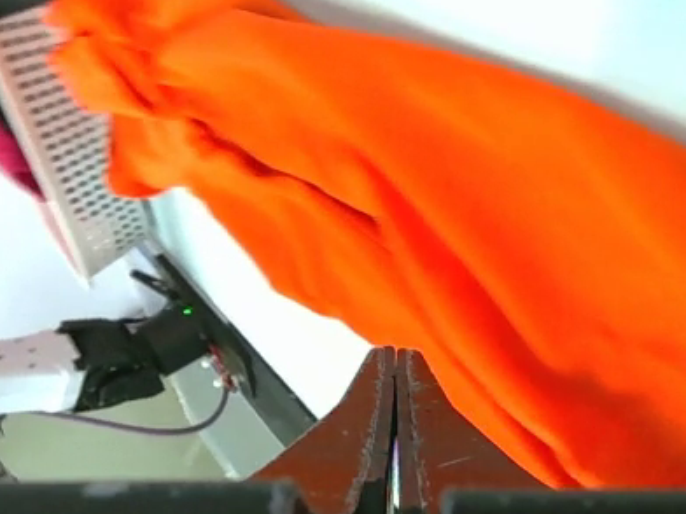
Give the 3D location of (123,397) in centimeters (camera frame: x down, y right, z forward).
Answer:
(13.8, -21.3, 68.3)

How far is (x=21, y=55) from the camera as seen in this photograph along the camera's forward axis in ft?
1.918

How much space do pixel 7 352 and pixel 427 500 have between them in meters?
0.625

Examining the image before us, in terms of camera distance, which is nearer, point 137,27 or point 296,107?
point 296,107

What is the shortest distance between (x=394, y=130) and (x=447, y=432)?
7.44 inches

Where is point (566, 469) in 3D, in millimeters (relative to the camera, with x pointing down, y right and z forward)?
(80, 84, 248)

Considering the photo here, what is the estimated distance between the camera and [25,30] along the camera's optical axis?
581mm

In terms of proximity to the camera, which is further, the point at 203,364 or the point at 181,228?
the point at 203,364

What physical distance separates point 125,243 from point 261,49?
0.465 m

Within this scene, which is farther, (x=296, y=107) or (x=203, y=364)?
(x=203, y=364)

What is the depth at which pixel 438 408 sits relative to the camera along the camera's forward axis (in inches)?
4.10

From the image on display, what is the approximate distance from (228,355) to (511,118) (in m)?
0.535

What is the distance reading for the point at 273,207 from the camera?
1.338 feet

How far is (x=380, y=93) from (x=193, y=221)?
386mm

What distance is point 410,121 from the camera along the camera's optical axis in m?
0.259

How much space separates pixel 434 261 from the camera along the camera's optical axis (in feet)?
0.914

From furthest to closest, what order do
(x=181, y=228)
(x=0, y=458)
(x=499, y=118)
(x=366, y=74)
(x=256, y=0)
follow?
1. (x=0, y=458)
2. (x=181, y=228)
3. (x=256, y=0)
4. (x=366, y=74)
5. (x=499, y=118)

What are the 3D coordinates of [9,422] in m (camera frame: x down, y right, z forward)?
(0.243, -0.487, 1.034)

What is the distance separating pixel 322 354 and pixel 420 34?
290 mm

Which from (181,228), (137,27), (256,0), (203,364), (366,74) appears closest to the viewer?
(366,74)

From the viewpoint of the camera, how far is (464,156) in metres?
0.242

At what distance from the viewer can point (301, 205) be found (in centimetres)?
37.7

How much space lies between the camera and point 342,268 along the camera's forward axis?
373mm
